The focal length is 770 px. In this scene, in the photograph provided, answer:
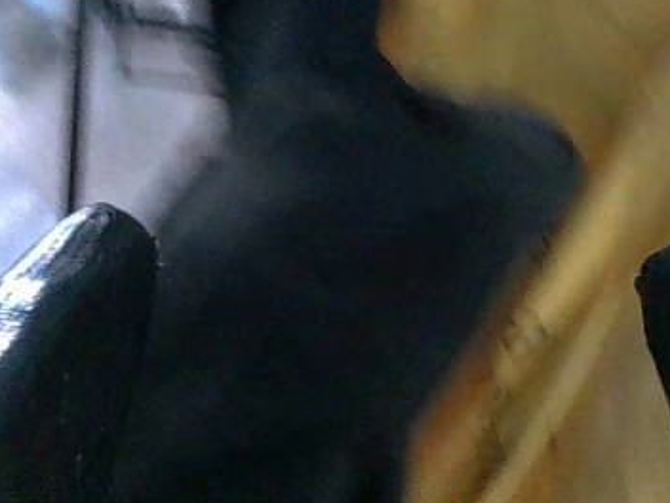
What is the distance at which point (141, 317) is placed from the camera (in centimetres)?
9.8

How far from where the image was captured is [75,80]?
27.59 inches

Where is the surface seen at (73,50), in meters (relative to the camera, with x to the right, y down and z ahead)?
(-0.235, -0.181, 0.689)

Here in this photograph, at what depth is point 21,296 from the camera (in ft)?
0.235

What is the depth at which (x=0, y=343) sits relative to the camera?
66mm

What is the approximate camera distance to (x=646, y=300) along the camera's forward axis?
0.336 ft

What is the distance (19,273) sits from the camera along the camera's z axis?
7.7cm

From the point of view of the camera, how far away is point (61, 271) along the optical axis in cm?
7.7

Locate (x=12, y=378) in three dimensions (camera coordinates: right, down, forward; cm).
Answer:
(-2.7, 1.1, 6.4)

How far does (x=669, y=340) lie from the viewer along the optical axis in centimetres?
9.7

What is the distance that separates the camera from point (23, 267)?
78 millimetres
